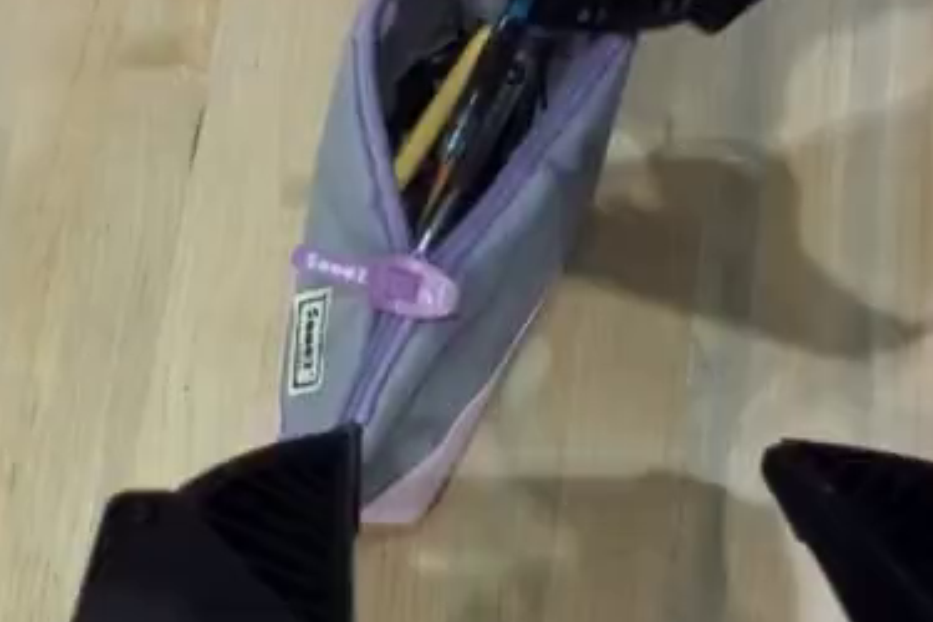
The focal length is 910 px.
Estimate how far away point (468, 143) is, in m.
0.366
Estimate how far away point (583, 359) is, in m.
0.380
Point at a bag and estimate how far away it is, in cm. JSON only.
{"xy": [409, 322], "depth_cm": 29.6}
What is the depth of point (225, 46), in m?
0.429
